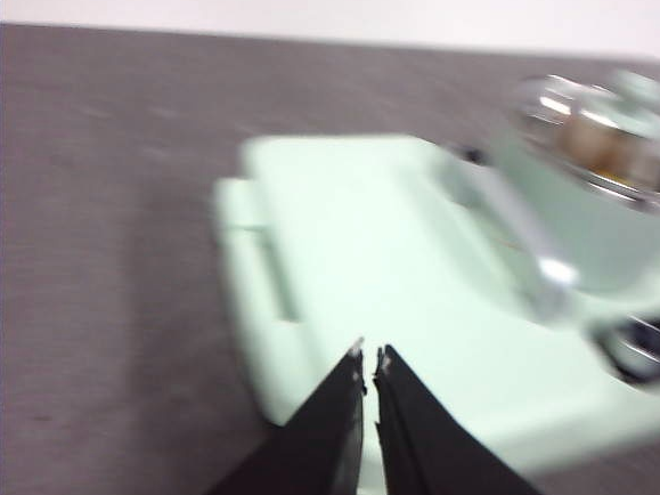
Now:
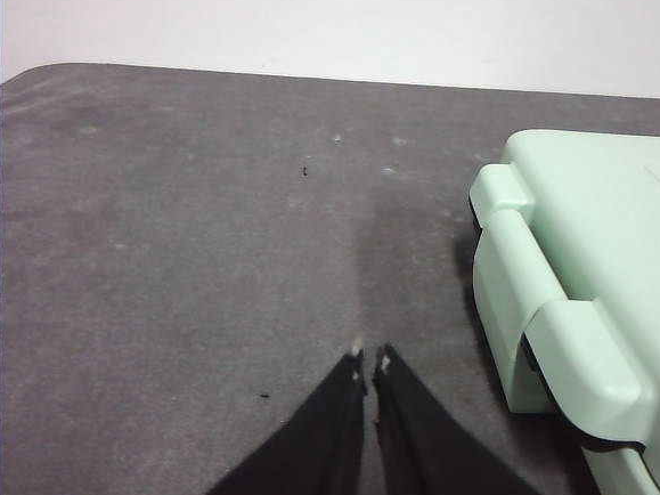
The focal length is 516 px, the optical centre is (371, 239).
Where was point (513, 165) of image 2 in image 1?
[251, 181]
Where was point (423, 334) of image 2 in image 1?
[187, 331]
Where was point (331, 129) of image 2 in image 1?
[86, 100]
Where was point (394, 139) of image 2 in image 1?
[155, 109]
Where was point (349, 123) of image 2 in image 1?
[107, 91]
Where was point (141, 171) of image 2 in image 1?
out of view
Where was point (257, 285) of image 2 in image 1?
[20, 309]
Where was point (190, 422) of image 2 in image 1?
out of view
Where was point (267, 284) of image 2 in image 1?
[31, 306]
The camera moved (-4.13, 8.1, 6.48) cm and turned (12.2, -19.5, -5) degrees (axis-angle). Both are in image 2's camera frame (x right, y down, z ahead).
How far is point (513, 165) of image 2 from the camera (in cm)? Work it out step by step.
In image 1: (251, 181)
Lens distortion: small
Without the rotation = (251, 181) rotated by (-12.2, 19.5, 5) degrees = (430, 290)
Parallax in y = 290 - 165 = 125 px
Pixels from centre = 290 - 239 = 51 px
Depth = (focal length × move down - pixels from centre × move ahead) / parallax = (516 × 8.1 - 51 × 6.48) / 125 = (4179.6 - 330.48) / 125 = 3849.12 / 125 = 30.8 cm
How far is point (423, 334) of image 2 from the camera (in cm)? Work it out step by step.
In image 1: (187, 331)
Lens distortion: small
Without the rotation = (187, 331) rotated by (-12.2, 19.5, 5) degrees = (353, 432)
Parallax in y = 432 - 334 = 98 px
Pixels from centre = 432 - 239 = 193 px
Depth = (focal length × move down - pixels from centre × move ahead) / parallax = (516 × 8.1 - 193 × 6.48) / 98 = (4179.6 - 1250.64) / 98 = 2928.96 / 98 = 29.9 cm
